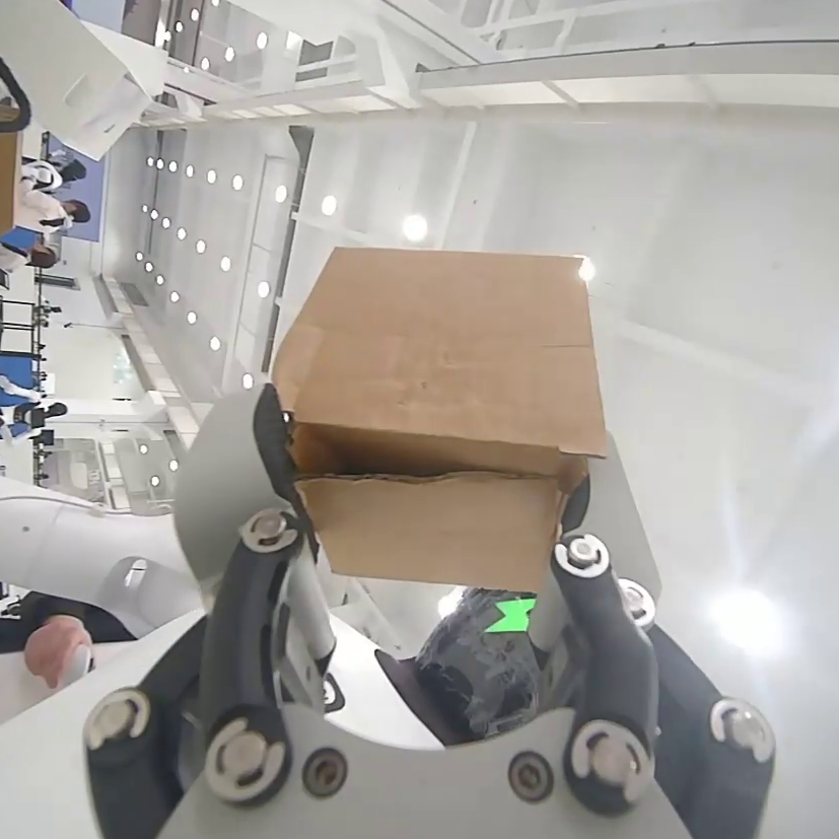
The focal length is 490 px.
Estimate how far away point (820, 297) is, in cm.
473.1
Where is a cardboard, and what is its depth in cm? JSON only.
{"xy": [436, 382], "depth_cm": 11.5}
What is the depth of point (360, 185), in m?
7.97
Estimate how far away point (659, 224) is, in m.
5.47
